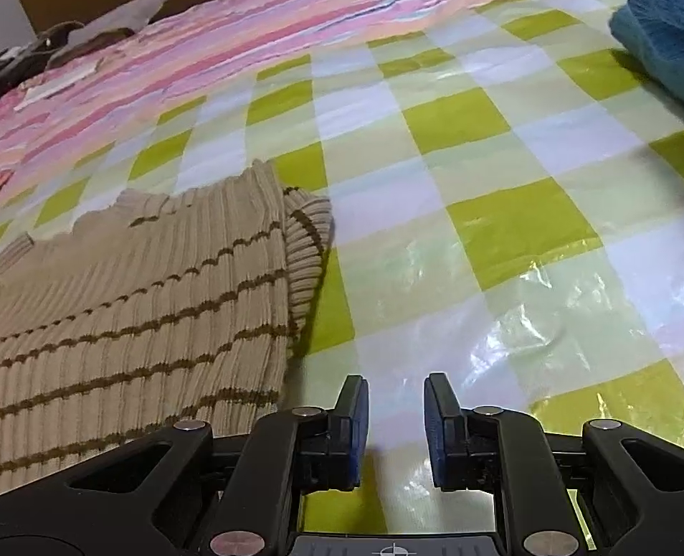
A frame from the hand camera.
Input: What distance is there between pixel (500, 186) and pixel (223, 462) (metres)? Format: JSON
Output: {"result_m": 0.208}
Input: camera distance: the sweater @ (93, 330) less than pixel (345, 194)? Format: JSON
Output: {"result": true}
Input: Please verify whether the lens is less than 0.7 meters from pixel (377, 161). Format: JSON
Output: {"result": true}
